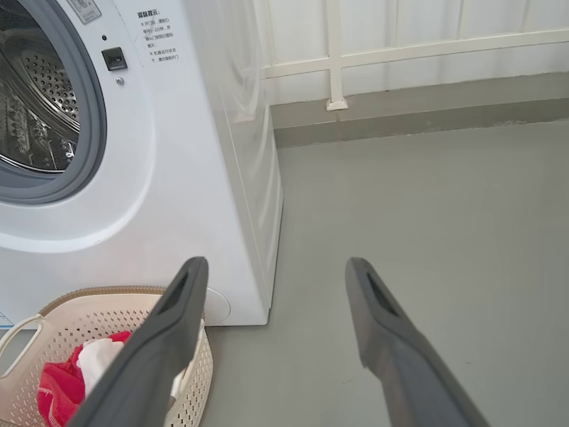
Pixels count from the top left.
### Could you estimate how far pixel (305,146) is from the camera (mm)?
1377 millimetres

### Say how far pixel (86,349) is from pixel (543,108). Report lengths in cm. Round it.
152 centimetres

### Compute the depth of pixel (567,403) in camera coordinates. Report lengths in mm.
493 millimetres

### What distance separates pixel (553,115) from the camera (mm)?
1255 millimetres

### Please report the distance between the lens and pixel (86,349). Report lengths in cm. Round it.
50 centimetres

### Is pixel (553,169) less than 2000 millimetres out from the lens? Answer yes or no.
Yes

